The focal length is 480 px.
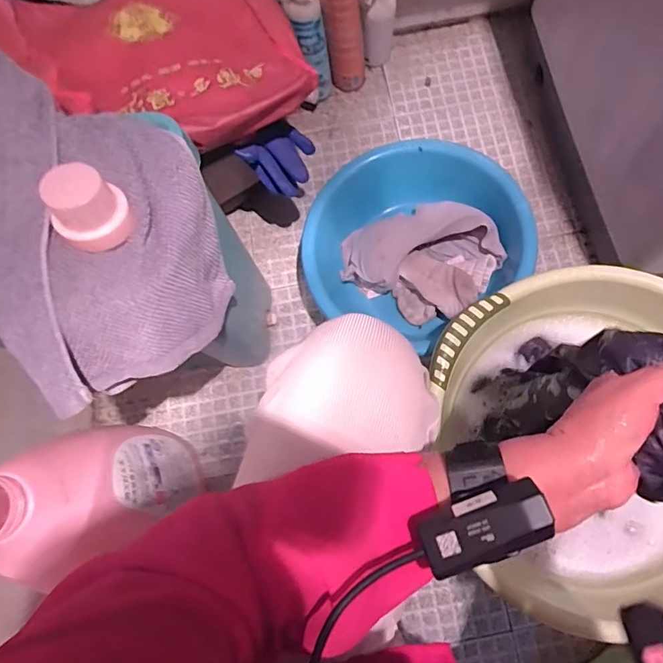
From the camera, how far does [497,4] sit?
3.073 ft

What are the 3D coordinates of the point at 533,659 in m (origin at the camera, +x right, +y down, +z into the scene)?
(0.292, 0.472, 0.634)

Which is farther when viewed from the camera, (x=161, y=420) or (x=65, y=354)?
(x=161, y=420)

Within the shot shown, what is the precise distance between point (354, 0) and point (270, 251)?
41.2 centimetres

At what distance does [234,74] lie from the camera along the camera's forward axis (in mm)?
650

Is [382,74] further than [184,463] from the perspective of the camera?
Yes

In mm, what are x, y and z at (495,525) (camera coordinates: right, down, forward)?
(86, 100, 234)

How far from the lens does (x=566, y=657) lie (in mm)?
626

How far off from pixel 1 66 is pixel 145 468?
43.6 centimetres

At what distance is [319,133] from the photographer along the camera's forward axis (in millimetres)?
924

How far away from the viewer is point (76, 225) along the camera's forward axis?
41.7cm

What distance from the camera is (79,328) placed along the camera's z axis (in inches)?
17.32

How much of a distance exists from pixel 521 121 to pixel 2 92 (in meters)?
0.787

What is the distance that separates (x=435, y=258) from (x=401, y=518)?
1.763 feet

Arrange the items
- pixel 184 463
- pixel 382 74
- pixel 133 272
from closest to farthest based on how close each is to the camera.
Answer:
pixel 133 272, pixel 184 463, pixel 382 74

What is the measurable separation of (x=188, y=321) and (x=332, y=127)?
0.600m

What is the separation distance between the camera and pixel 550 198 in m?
0.823

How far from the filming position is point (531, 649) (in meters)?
0.638

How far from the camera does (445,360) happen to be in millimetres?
589

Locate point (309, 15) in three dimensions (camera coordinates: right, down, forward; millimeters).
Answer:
(-29, -493, 778)

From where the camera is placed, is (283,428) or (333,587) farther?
(283,428)

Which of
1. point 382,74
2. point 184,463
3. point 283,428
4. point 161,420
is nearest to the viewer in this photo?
point 283,428

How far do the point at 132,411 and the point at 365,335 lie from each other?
612 mm
